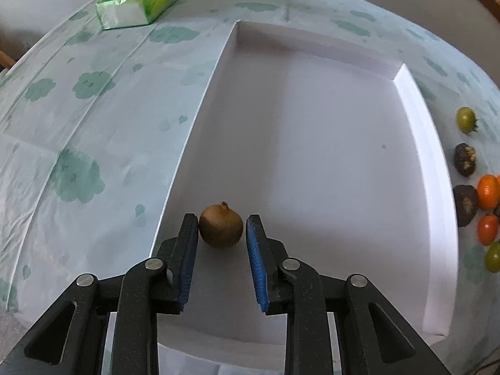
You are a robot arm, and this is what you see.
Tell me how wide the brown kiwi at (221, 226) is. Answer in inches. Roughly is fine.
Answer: 1in
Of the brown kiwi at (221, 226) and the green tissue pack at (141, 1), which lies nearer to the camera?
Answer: the brown kiwi
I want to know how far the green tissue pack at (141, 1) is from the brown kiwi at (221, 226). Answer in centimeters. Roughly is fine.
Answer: 32cm
